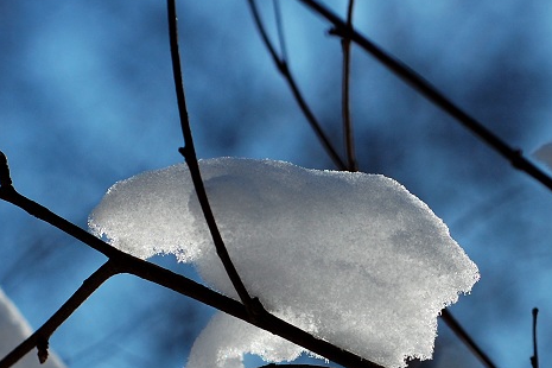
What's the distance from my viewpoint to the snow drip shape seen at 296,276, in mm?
368 mm

